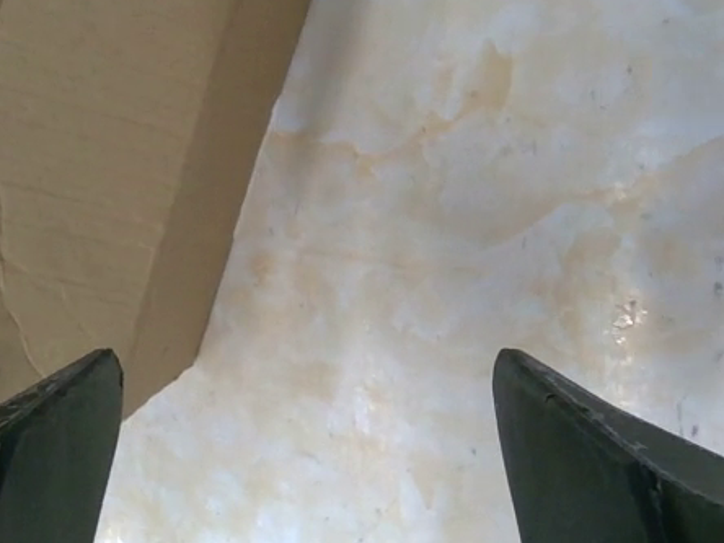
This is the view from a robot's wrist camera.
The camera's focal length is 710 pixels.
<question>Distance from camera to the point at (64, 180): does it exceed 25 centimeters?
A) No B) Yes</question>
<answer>A) No</answer>
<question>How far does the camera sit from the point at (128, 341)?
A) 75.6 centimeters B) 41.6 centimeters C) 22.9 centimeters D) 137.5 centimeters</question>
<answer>C) 22.9 centimeters</answer>
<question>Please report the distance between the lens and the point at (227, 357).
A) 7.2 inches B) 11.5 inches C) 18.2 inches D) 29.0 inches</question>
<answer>B) 11.5 inches</answer>
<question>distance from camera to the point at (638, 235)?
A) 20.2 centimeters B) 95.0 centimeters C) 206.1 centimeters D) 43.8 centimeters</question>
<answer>A) 20.2 centimeters</answer>
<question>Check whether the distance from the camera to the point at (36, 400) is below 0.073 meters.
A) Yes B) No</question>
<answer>B) No</answer>
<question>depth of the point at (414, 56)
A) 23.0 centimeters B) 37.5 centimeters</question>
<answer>A) 23.0 centimeters</answer>
